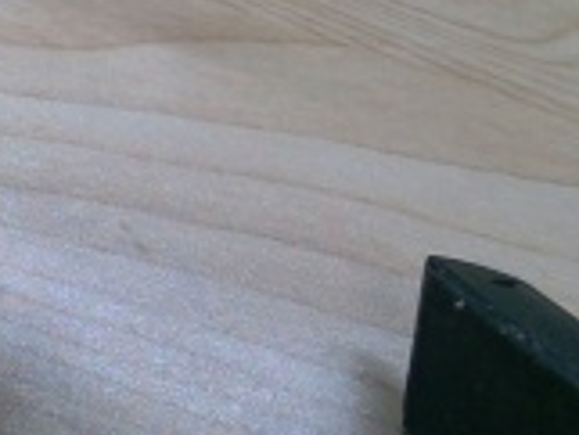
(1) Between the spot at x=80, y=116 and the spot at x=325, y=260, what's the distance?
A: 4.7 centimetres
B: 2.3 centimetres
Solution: A: 4.7 centimetres
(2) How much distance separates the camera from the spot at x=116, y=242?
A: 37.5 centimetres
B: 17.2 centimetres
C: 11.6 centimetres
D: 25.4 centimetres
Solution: C: 11.6 centimetres
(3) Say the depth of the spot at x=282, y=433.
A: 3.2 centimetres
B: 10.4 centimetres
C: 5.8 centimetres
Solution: B: 10.4 centimetres
